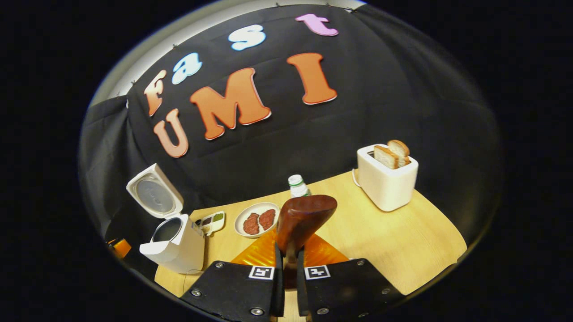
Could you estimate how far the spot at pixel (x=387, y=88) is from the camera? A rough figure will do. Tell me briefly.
The spot at pixel (x=387, y=88) sits about 51 centimeters away.
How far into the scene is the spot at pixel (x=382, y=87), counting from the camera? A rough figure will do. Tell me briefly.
Somewhere near 51 centimeters.
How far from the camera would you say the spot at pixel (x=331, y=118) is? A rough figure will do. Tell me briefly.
61 centimeters or so.
